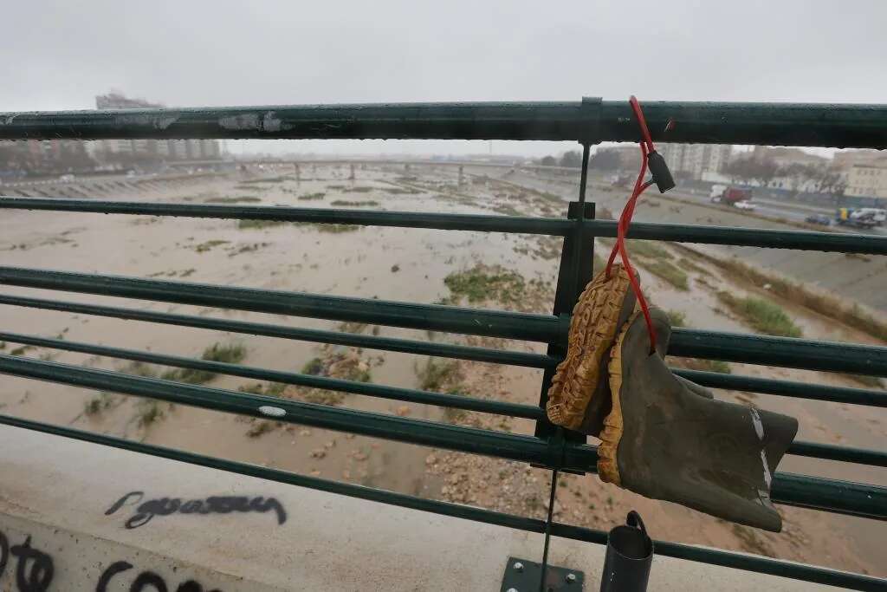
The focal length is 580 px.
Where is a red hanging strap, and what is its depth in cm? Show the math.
Position in the image: (628, 221)
Endpoints: (633, 95), (651, 353)
Span in the image = √((651 - 633)² + (353 - 95)²) = 259 px
Real span ≈ 33.3 cm
Depth = focal length × real span / span in the image = 580 × 33.3 / 259 = 74.6 cm
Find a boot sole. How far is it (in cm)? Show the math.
Position in the image: (614, 415)
Endpoints: (606, 481), (635, 312)
Span in the image = √((635 - 606)² + (481 - 312)²) = 171 px
Real span ≈ 21.6 cm
Depth = focal length × real span / span in the image = 580 × 21.6 / 171 = 73.3 cm
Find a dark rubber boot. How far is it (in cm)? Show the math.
Position in the image: (689, 439)
Endpoints: (611, 382), (780, 519)
Span in the image = √((780 - 611)² + (519 - 382)²) = 218 px
Real span ≈ 28.1 cm
Depth = focal length × real span / span in the image = 580 × 28.1 / 218 = 74.8 cm
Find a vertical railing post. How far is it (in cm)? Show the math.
Position in the image: (570, 285)
Endpoints: (547, 437), (589, 146)
Span in the image = √((589 - 547)² + (437 - 146)²) = 294 px
Real span ≈ 43.7 cm
Depth = focal length × real span / span in the image = 580 × 43.7 / 294 = 86.2 cm
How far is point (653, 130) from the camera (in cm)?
77.1
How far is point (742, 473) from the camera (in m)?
0.767
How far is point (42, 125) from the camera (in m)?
1.056
